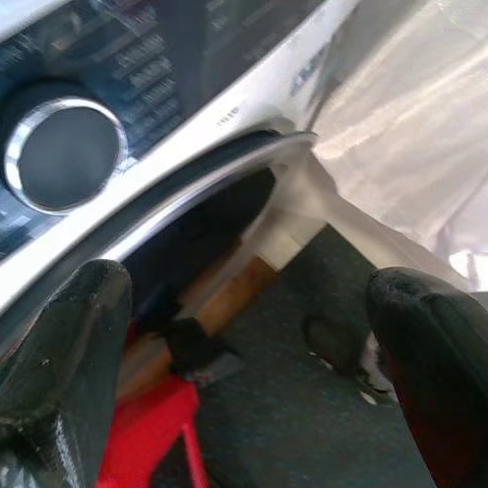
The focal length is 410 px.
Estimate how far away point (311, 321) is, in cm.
78.8
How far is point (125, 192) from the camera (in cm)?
22.9
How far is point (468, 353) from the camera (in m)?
0.064
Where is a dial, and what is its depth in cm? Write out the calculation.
Pixel: (66, 153)
Edges: (12, 96), (98, 193)
Span in pixels = sqrt((98 - 12)^2 + (193 - 96)^2) = 130 px
Actual span ≈ 4.9 cm
Distance from the camera = focal length * actual span / span in pixels = 410 * 4.9 / 130 = 15.5 cm
